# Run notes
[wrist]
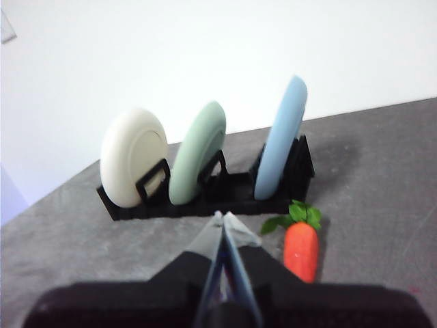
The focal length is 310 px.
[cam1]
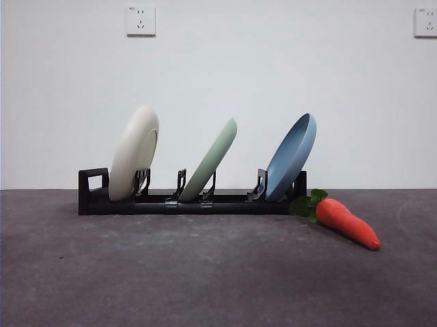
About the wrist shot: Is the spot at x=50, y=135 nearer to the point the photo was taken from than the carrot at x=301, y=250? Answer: nope
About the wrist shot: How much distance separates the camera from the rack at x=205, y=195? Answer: 0.544 m
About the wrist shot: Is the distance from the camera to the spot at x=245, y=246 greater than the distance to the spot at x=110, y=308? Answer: yep
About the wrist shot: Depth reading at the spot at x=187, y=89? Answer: 0.864 m
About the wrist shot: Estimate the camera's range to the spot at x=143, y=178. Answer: 0.582 m
